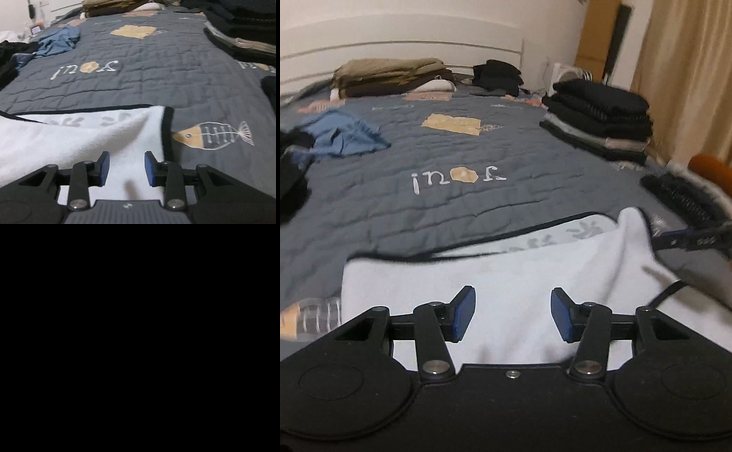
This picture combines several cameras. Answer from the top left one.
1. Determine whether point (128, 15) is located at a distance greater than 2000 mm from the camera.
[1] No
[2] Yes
1
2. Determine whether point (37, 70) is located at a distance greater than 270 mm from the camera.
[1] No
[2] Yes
2
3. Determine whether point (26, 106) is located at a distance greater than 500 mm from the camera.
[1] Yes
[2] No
2
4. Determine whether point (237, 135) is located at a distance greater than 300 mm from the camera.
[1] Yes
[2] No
2
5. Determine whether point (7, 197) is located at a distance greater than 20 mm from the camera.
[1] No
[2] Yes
2
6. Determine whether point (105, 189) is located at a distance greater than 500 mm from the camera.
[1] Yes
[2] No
2
